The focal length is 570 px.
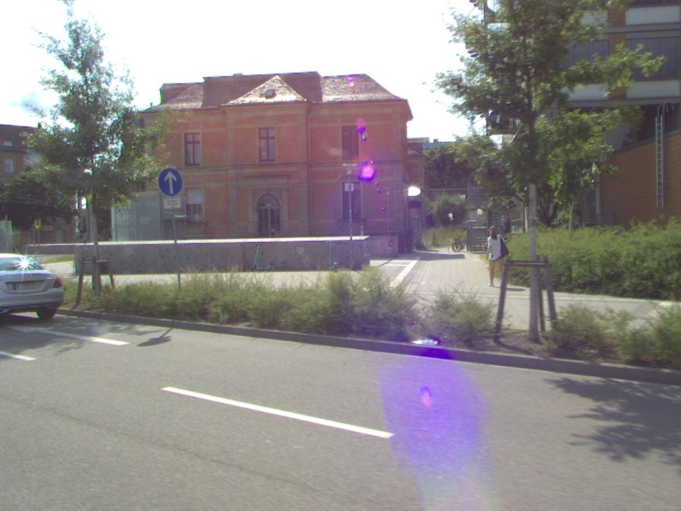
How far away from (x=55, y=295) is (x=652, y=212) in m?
23.0

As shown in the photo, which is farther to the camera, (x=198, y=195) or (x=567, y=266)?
(x=198, y=195)

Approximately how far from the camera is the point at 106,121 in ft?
48.1

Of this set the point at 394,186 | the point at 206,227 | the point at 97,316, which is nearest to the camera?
the point at 97,316

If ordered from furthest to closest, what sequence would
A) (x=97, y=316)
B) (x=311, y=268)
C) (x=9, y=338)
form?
(x=311, y=268) → (x=97, y=316) → (x=9, y=338)

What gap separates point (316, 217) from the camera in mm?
43391

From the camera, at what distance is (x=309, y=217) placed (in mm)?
42922

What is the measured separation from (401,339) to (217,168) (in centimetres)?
3825

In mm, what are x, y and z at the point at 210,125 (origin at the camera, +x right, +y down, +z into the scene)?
(-9935, -9644, 44774)

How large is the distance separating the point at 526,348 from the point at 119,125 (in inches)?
464

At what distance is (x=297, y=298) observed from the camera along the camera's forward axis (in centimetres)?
1036

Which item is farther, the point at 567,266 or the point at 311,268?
the point at 311,268

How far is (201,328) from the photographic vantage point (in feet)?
35.7

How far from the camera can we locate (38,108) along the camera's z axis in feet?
48.3

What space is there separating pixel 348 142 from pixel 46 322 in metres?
37.7

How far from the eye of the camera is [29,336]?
1050 centimetres

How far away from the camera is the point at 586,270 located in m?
13.4

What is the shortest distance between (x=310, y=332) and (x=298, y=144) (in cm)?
3442

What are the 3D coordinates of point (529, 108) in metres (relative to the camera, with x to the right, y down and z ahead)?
(2.58, -1.93, 7.58)

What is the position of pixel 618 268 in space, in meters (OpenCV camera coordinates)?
(6.31, 0.29, 12.52)

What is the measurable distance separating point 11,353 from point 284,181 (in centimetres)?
3463

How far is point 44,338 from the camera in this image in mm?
10403

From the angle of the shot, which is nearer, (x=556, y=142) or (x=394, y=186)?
(x=556, y=142)
